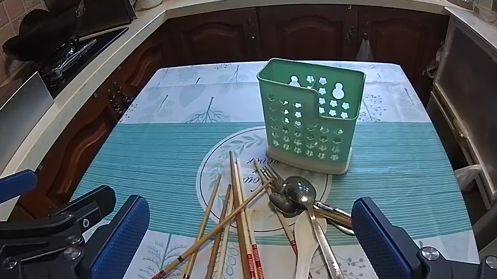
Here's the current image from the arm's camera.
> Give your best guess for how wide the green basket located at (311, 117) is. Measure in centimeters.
about 12.0 centimeters
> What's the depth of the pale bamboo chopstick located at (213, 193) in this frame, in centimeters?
about 35.6 centimeters
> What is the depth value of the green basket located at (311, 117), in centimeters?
about 30.2 centimeters
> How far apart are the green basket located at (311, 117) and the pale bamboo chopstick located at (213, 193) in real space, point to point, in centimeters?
about 17.2 centimeters
